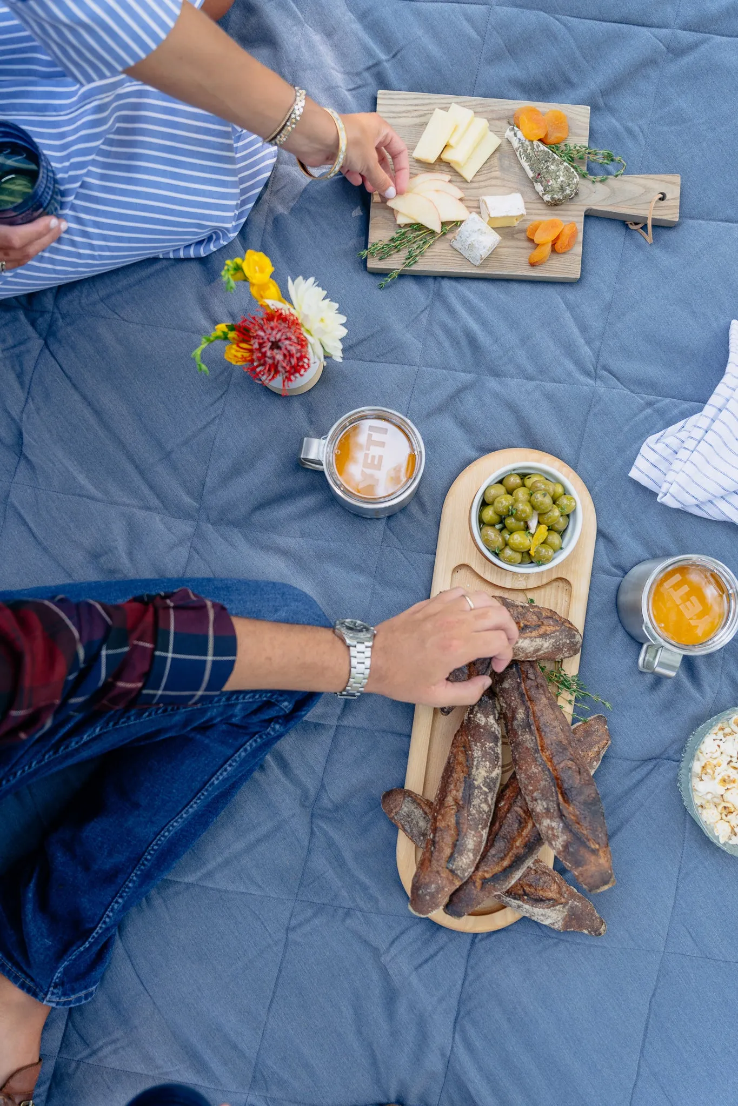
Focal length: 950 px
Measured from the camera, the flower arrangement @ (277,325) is 0.822 m away.
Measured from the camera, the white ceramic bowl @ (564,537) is 0.925 m away.
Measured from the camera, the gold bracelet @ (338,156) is 0.896 m away.
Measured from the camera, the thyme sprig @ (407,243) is 0.989 m away.
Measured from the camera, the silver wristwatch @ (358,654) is 0.847 m away.
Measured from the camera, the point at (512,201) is 0.965 m away.
